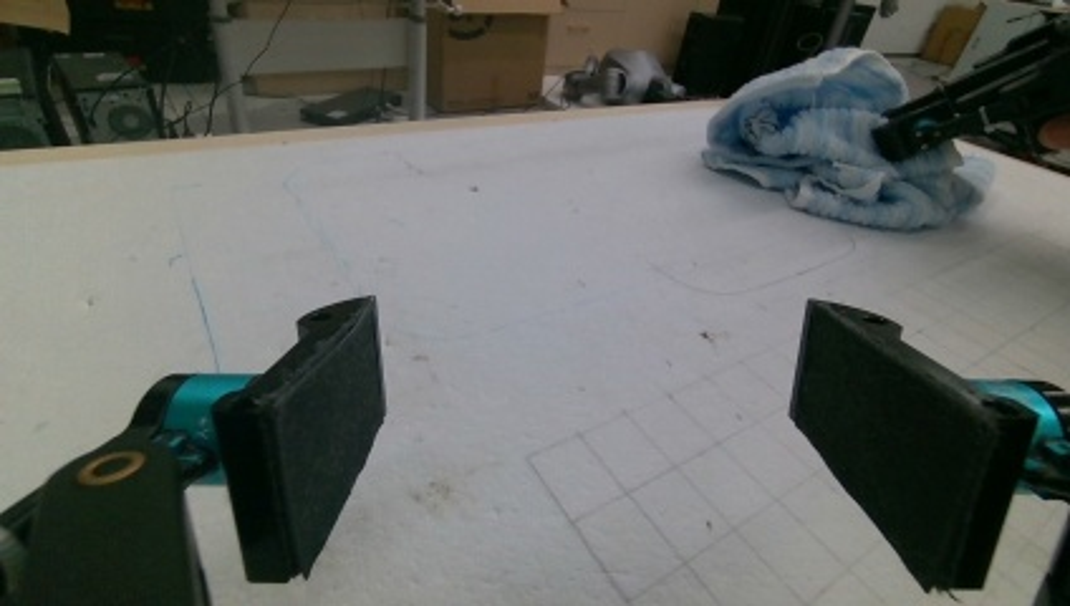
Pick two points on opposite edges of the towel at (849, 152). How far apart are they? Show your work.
Physical size ≈ 9.9 cm
Edge pixels: (820, 215), (890, 66)
Size in the image = √((890 - 820)² + (215 - 66)²) = 165 px
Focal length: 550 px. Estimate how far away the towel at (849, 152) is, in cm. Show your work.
Depth = focal length · physical size / size in the image = 550 · 9.9 / 165 = 33.0 cm
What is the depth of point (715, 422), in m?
0.185
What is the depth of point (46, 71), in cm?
121.0
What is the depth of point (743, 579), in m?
0.141
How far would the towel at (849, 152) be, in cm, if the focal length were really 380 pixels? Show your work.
Depth = focal length · physical size / size in the image = 380 · 9.9 / 165 = 22.8 cm
